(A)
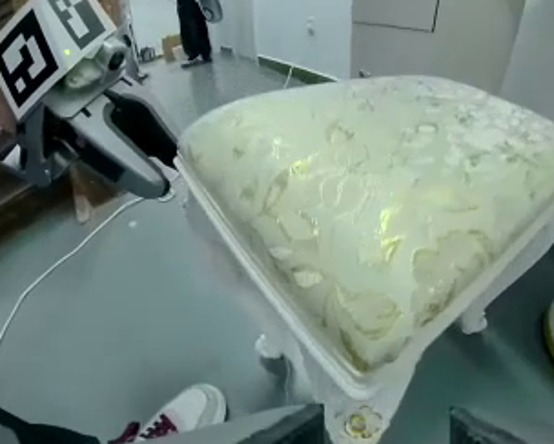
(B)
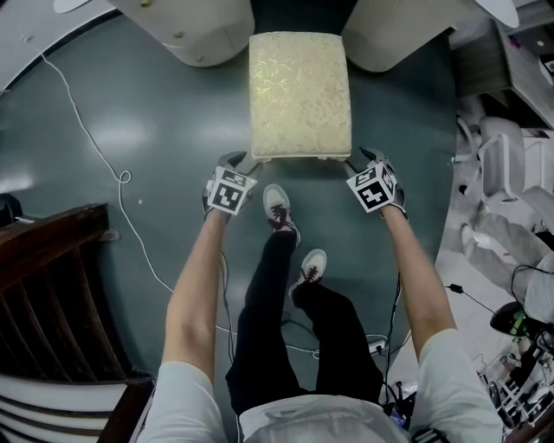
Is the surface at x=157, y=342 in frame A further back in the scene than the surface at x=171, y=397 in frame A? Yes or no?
Yes
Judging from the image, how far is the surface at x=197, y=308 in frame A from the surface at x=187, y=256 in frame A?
~17.7 cm
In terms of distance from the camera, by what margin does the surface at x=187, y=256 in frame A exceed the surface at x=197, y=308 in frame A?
~13.6 cm
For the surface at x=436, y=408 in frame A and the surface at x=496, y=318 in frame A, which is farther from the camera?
The surface at x=496, y=318 in frame A
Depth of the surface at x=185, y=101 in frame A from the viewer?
~198.2 cm
